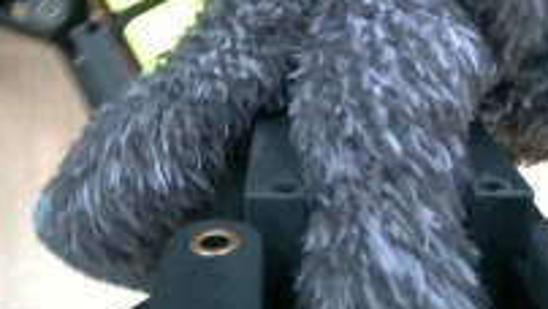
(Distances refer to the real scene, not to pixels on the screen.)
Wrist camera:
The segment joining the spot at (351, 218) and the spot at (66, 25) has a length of 3 in.
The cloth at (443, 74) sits 3 in from the camera.
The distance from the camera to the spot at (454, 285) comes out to 3 in.
